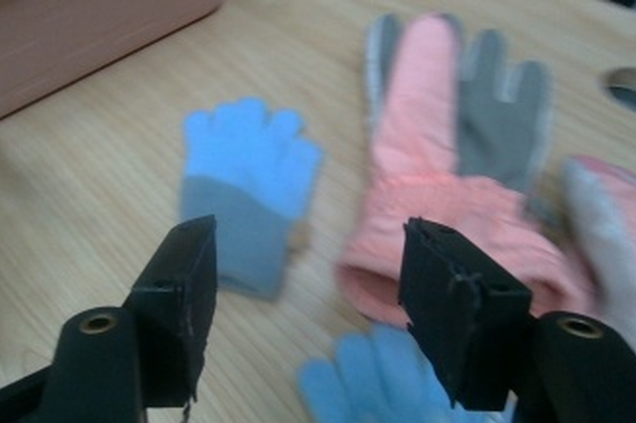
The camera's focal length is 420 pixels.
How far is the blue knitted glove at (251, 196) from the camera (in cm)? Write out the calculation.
True span ≈ 7.2 cm
Edge pixels: (184, 179), (306, 210)
Span in the image = √((306 − 184)² + (210 − 179)²) = 126 px
Depth = focal length × true span ÷ span in the image = 420 × 7.2 ÷ 126 = 24.0 cm
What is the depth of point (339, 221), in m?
0.232
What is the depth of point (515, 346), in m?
0.072
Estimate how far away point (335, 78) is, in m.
0.295
